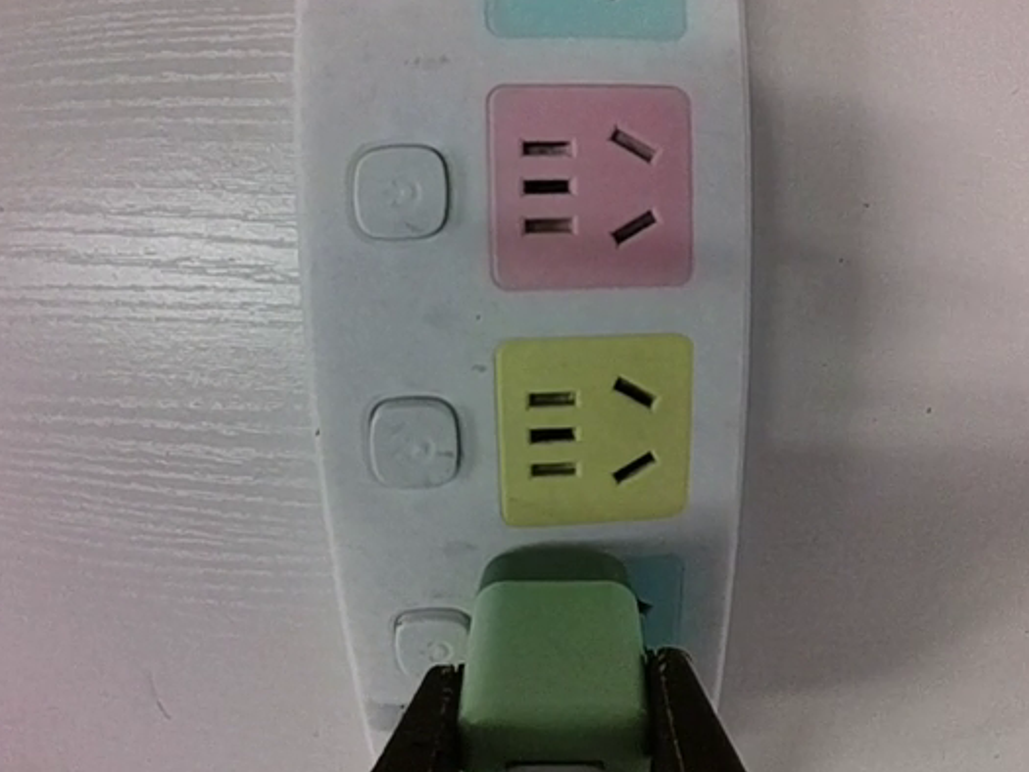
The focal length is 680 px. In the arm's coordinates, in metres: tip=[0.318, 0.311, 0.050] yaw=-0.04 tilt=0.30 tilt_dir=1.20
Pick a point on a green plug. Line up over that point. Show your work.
Green plug: pixel (553, 673)
Where the gripper would land: (550, 693)
Gap right in the picture ~ 0.001 m
Gap up in the picture ~ 0.011 m
Picture right, in the arm's axes = (cos(yaw), sin(yaw)) = (cos(-0.04), sin(-0.04)) = (0.999, -0.040)
Picture up, in the arm's axes = (-sin(yaw), cos(yaw)) = (0.040, 0.999)
Move = gap right * picture right + gap up * picture up = 0.001 * (0.999, -0.040) + 0.011 * (0.040, 0.999) = (0.001, 0.011) m
Target = tip + move = (0.318, 0.311) + (0.001, 0.011) = (0.319, 0.322) m
Distance to move = sqrt(0.001**2 + 0.011**2) = 0.011 m
Already lined up (within 0.02 m)? 0.011 < 0.02, so yes
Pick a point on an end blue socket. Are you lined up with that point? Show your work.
End blue socket: pixel (665, 598)
Where the gripper would land: (550, 693)
Gap right in the picture ~ 0.025 m
Gap up in the picture ~ 0.000 m
Picture right, in the arm's axes = (cos(yaw), sin(yaw)) = (cos(-0.04), sin(-0.04)) = (0.999, -0.040)
Picture up, in the arm's axes = (-sin(yaw), cos(yaw)) = (0.040, 0.999)
Move = gap right * picture right + gap up * picture up = 0.025 * (0.999, -0.040) + 0.000 * (0.040, 0.999) = (0.025, -0.001) m
Target = tip + move = (0.318, 0.311) + (0.025, -0.001) = (0.343, 0.310) m
Distance to move = sqrt(0.025**2 + (-0.001)**2) = 0.025 m
Lined up (within 0.02 m)? 0.025 >= 0.02, so no
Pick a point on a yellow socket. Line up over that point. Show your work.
Yellow socket: pixel (592, 430)
Where the gripper would land: (550, 693)
Gap right in the picture ~ 0.011 m
Gap up in the picture ~ 0.034 m
Picture right, in the arm's axes = (cos(yaw), sin(yaw)) = (cos(-0.04), sin(-0.04)) = (0.999, -0.040)
Picture up, in the arm's axes = (-sin(yaw), cos(yaw)) = (0.040, 0.999)
Move = gap right * picture right + gap up * picture up = 0.011 * (0.999, -0.040) + 0.034 * (0.040, 0.999) = (0.012, 0.034) m
Target = tip + move = (0.318, 0.311) + (0.012, 0.034) = (0.330, 0.345) m
Distance to move = sqrt(0.012**2 + 0.034**2) = 0.036 m
Already lined up (within 0.02 m)? 0.036 >= 0.02, so no
